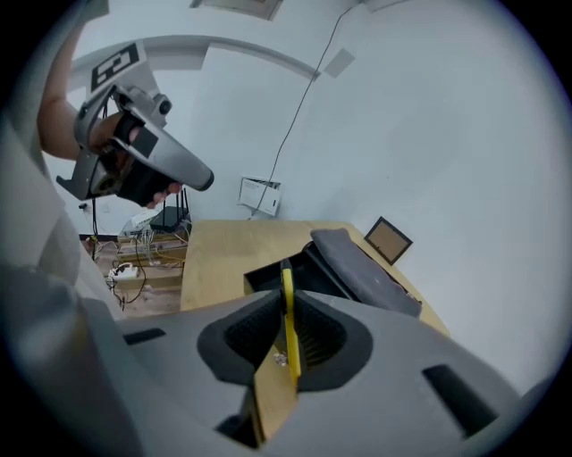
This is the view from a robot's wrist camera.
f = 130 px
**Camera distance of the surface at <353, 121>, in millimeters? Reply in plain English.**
The camera is 527 mm from the surface at <353, 121>.

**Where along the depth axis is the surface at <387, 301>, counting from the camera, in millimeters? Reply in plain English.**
It's 170 mm away.

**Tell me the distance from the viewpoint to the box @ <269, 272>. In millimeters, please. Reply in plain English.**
Close to 213 mm.

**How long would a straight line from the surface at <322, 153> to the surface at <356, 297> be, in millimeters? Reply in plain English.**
roughly 783 mm

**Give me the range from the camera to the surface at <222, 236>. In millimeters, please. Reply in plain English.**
Approximately 304 mm.

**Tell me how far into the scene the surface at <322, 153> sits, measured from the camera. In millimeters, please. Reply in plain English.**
That's 739 mm.

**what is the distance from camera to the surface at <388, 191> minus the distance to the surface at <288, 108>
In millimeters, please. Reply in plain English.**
Roughly -265 mm.

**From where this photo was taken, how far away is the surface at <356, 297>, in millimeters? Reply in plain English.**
I'd say 183 mm.

